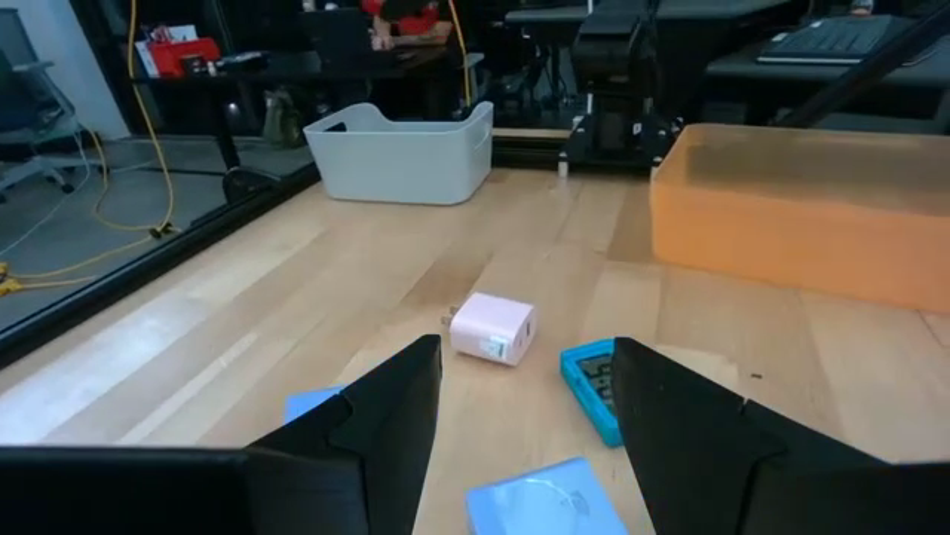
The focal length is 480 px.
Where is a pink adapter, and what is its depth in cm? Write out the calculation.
Pixel: (493, 329)
Opposite edges: (452, 318), (532, 338)
Span in the image = sqrt((532 - 452)**2 + (338 - 318)**2) = 82 px
Actual span ~ 5.3 cm
Depth = focal length * actual span / span in the image = 480 * 5.3 / 82 = 31.0 cm
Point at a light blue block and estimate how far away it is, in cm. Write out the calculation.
Pixel: (549, 503)
Opposite edges: (466, 496), (606, 496)
Span in the image = 606 - 466 = 140 px
Actual span ~ 5.7 cm
Depth = focal length * actual span / span in the image = 480 * 5.7 / 140 = 19.5 cm
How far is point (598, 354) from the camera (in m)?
0.284
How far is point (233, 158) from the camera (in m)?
2.720
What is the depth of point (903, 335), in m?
0.298
